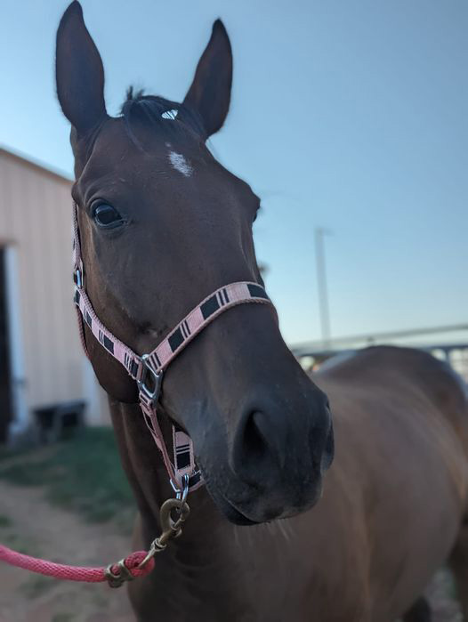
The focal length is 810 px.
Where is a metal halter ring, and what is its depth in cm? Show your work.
Pixel: (155, 379)
Edges: (144, 354), (154, 402)
Size in pixels = √((154 − 144)² + (402 − 354)²) = 49 px
Actual size ≈ 6.2 cm
Distance from the camera = focal length × actual size / size in pixels = 810 × 6.2 / 49 = 102.5 cm
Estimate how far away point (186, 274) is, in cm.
100.0
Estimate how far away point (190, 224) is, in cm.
101.9
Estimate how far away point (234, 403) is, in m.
0.915
